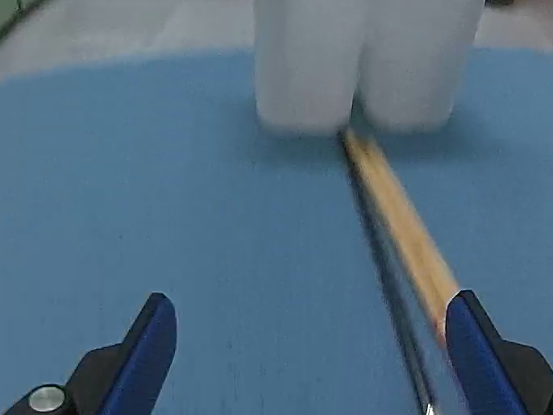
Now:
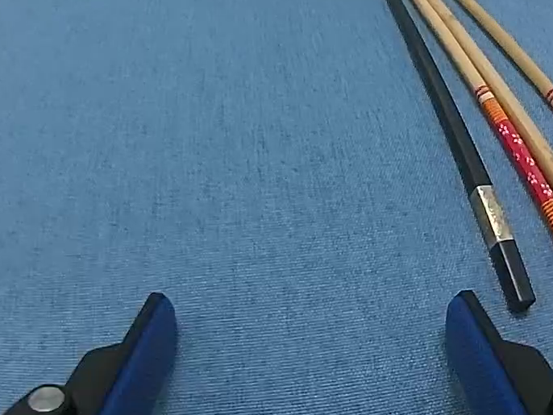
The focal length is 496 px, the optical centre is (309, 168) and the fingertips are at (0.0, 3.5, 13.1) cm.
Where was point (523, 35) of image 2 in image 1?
[483, 253]
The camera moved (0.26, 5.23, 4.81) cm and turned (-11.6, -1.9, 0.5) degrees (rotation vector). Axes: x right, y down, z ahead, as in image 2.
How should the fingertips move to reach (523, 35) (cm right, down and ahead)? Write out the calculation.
Same point in image 1: (483, 253)
Lens distortion: too large to triangulate
Depth ≈ 20.5 cm
Right of the camera ≈ 9.8 cm
Down from the camera ≈ -6.1 cm
From the fingertips = (right, down, depth) − fingertips = (9.8, -6.1, 20.5) − (0.0, 3.5, 13.1) = (9.8, -9.6, 7.4) cm
Between the fingers? no
